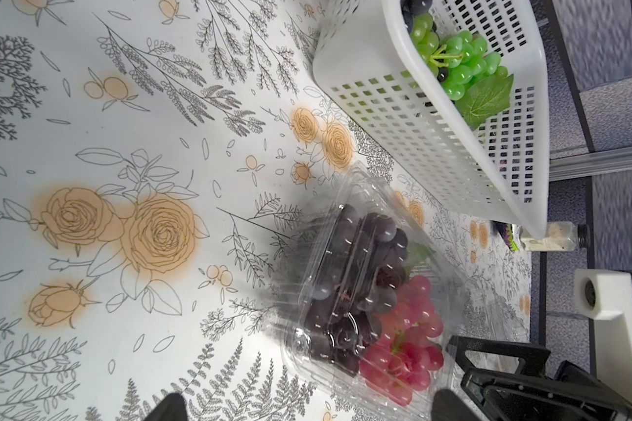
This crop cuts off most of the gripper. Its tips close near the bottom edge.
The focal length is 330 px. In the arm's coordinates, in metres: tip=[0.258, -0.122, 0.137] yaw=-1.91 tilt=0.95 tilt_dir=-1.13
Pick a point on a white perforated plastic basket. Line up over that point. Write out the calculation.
White perforated plastic basket: pixel (484, 169)
Where the gripper would land: (150, 340)
Gap right in the image: about 0.208 m
Gap up in the image: about 0.107 m
Image right, in the arm's axes = (cos(yaw), sin(yaw)) = (cos(-1.91), sin(-1.91)) = (-0.333, -0.943)
Image up, in the arm's axes = (-sin(yaw), cos(yaw)) = (0.943, -0.333)
Move = gap right * image right + gap up * image up = 0.208 * (-0.333, -0.943) + 0.107 * (0.943, -0.333) = (0.032, -0.232) m
Target = tip + move = (0.258, -0.122) + (0.032, -0.232) = (0.290, -0.354) m
Distance to move = sqrt(0.032^2 + (-0.232)^2) = 0.234 m
Already lined up (within 0.02 m)? 0.234 >= 0.02, so no
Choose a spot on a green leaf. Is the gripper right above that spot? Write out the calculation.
Green leaf: pixel (484, 100)
Where the gripper would land: (150, 340)
Gap right in the image: about 0.367 m
Gap up in the image: about 0.231 m
Image right, in the arm's axes = (cos(yaw), sin(yaw)) = (cos(-1.91), sin(-1.91)) = (-0.333, -0.943)
Image up, in the arm's axes = (-sin(yaw), cos(yaw)) = (0.943, -0.333)
Move = gap right * image right + gap up * image up = 0.367 * (-0.333, -0.943) + 0.231 * (0.943, -0.333) = (0.096, -0.423) m
Target = tip + move = (0.258, -0.122) + (0.096, -0.423) = (0.354, -0.545) m
Distance to move = sqrt(0.096^2 + (-0.423)^2) = 0.434 m
Lined up (within 0.02 m)? 0.434 >= 0.02, so no
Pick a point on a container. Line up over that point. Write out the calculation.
Container: pixel (374, 300)
Where the gripper would land: (150, 340)
Gap right in the image: about 0.123 m
Gap up in the image: about 0.016 m
Image right, in the arm's axes = (cos(yaw), sin(yaw)) = (cos(-1.91), sin(-1.91)) = (-0.333, -0.943)
Image up, in the arm's axes = (-sin(yaw), cos(yaw)) = (0.943, -0.333)
Move = gap right * image right + gap up * image up = 0.123 * (-0.333, -0.943) + 0.016 * (0.943, -0.333) = (-0.026, -0.121) m
Target = tip + move = (0.258, -0.122) + (-0.026, -0.121) = (0.232, -0.243) m
Distance to move = sqrt((-0.026)^2 + (-0.121)^2) = 0.124 m
Already lined up (within 0.02 m)? 0.124 >= 0.02, so no
